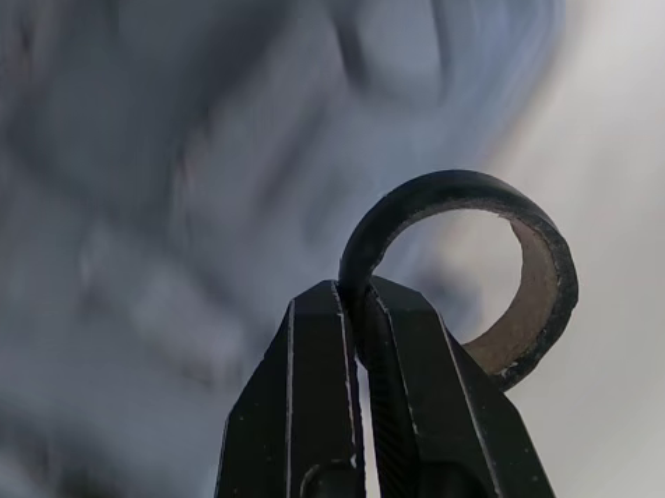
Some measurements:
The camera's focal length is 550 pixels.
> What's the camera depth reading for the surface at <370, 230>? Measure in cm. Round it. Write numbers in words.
Nine centimetres
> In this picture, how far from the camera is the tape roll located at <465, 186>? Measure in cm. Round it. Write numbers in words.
Nine centimetres
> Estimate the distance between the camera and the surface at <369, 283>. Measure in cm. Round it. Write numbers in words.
Nine centimetres
